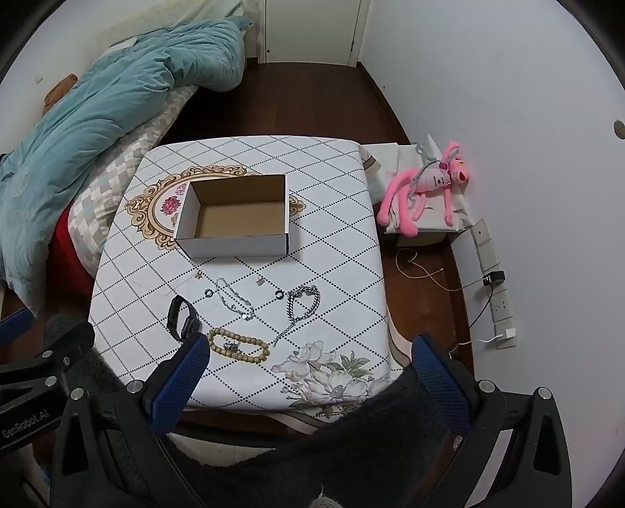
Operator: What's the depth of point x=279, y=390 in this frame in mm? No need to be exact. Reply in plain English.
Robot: Point x=279, y=390 has a depth from the camera of 318 mm.
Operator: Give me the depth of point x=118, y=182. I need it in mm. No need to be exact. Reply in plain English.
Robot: The estimated depth of point x=118, y=182 from the camera is 442 mm.
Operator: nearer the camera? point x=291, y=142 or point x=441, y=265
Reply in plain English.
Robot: From the camera's viewpoint, the closer of point x=291, y=142 and point x=441, y=265 is point x=291, y=142.
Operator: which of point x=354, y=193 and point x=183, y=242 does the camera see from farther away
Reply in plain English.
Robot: Comparing how far point x=354, y=193 and point x=183, y=242 are from the camera, the farther is point x=354, y=193.
